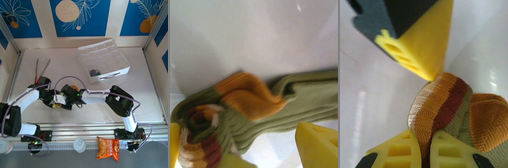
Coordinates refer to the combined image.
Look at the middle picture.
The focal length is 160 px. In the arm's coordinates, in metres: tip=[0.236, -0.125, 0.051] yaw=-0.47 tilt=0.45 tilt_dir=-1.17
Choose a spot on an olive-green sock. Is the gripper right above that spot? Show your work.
Olive-green sock: at (306, 96)
Going straight down, the gripper lands at: (222, 92)
Error right in the image ≈ 0.078 m
Error up in the image ≈ -0.029 m
Image right, in the arm's axes = (cos(yaw), sin(yaw)) = (cos(-0.47), sin(-0.47)) = (0.892, -0.453)
Image up, in the arm's axes = (-sin(yaw), cos(yaw)) = (0.453, 0.892)
Move = error right × image right + error up × image up = 0.078 × (0.892, -0.453) + (-0.029) × (0.453, 0.892) = (0.056, -0.061) m
Goal = tip + move = (0.236, -0.125) + (0.056, -0.061) = (0.292, -0.186) m
Distance to move = √(0.056² + (-0.061)²) = 0.083 m
Lined up (within 0.02 m)? 0.083 ≥ 0.02, so no
